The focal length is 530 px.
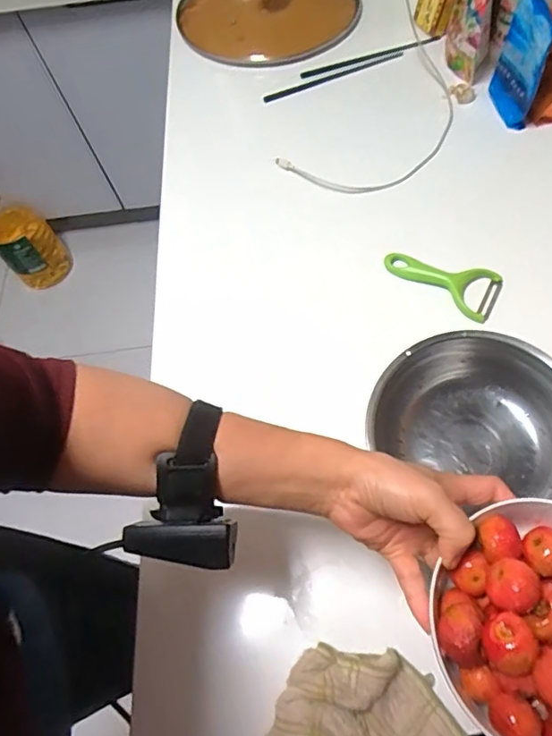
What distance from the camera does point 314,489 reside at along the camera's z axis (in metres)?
0.36

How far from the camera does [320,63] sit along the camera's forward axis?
0.81m

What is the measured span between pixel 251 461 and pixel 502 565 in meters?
0.17

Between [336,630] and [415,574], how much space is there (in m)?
0.14

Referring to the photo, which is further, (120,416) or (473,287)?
(473,287)

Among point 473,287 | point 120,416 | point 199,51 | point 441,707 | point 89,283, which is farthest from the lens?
point 89,283

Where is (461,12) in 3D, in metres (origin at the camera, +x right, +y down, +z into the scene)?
(0.267, -0.511, 0.708)

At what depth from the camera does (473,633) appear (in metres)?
0.31

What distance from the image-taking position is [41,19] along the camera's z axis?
111.5cm

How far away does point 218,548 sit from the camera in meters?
0.36

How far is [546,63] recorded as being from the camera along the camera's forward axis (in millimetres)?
621

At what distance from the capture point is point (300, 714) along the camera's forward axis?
0.43 metres

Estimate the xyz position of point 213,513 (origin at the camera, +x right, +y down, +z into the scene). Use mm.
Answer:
(-41, 98, 375)

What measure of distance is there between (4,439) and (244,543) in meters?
0.30

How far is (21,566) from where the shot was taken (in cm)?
44.0

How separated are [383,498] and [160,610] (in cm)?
28.2

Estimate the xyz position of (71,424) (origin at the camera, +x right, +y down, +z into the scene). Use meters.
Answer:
(-0.116, 0.031, 0.320)

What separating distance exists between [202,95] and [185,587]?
25.29 inches

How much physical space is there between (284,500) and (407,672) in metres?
0.20

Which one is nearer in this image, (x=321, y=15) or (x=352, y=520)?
(x=352, y=520)

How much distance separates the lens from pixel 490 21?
2.201 feet

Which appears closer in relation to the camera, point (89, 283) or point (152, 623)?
point (152, 623)

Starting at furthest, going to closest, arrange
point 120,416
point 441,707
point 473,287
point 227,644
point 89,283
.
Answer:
point 89,283, point 473,287, point 227,644, point 441,707, point 120,416
